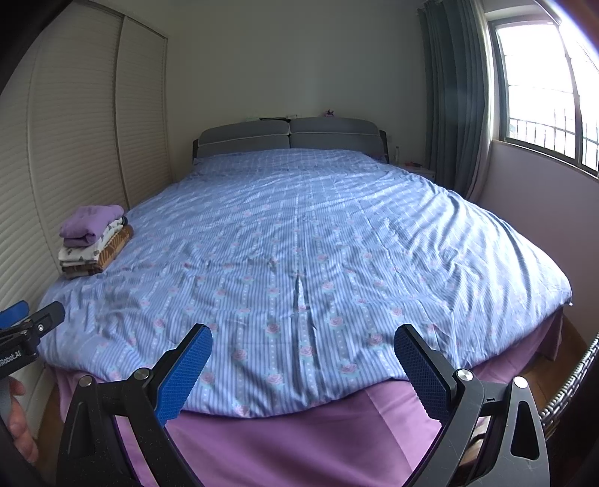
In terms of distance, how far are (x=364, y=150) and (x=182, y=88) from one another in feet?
6.73

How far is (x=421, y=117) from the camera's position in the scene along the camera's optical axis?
2.04 m

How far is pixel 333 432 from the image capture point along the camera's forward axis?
0.564 feet

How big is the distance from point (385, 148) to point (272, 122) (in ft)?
3.66

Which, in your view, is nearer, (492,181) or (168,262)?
(168,262)

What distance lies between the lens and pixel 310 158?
1.59 m

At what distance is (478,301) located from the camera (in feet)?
0.88

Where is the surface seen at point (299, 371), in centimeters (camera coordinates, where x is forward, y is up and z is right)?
(21.4, -11.5, -0.4)

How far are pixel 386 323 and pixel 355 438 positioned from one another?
5.38 inches

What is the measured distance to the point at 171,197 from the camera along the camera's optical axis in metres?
0.97

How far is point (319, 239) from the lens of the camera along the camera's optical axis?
0.43m

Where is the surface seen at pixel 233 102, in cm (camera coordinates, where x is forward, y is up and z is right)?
(190.7, 159.7, -71.8)

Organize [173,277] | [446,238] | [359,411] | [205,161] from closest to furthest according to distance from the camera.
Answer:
[359,411] < [173,277] < [446,238] < [205,161]

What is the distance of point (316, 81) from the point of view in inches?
73.75

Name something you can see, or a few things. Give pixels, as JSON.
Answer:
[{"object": "bright barred window", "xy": [543, 94]}]

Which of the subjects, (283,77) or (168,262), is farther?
(283,77)

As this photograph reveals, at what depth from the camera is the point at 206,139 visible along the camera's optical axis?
6.119ft

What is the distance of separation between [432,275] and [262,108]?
7.707 ft
